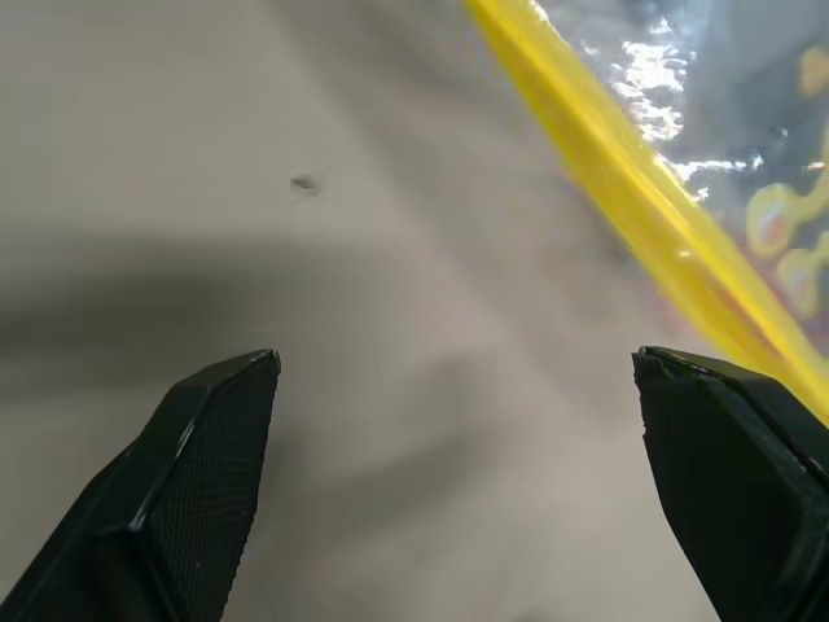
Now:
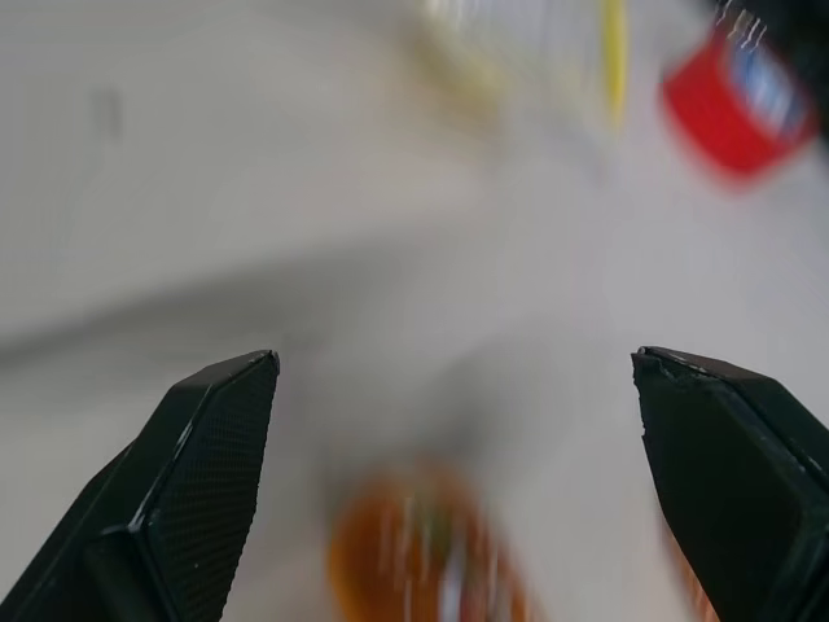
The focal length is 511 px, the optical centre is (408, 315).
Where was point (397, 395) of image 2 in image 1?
[544, 498]
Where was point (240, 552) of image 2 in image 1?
on the gripper
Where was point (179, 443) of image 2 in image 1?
on the gripper
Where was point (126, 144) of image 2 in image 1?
[332, 169]
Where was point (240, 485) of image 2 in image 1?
on the gripper
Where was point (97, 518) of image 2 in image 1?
on the gripper
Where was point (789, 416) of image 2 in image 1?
on the gripper
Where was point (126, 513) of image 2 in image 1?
on the gripper
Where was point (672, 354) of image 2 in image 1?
on the gripper
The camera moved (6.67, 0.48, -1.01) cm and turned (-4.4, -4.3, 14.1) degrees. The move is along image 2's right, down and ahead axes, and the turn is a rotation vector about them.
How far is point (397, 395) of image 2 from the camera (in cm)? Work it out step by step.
Same point in image 1: (544, 498)
Lens distortion: small
Without the rotation = (544, 498) rotated by (4.4, 4.3, -14.1) degrees = (618, 416)
Shift in x = 618 - 397 = 221 px
Pixels from centre = 618 - 408 = 210 px
Depth = (focal length * move right - pixels from centre * move ahead) / shift = (511 * 6.67 - 210 * (-1.01)) / 221 = (3408.37 - (-212.1)) / 221 = 3620.47 / 221 = 16.4 cm
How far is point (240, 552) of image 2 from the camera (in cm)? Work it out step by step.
Same point in image 1: it moves with the camera, so can't triangulate
Estimated depth: about 8.1 cm
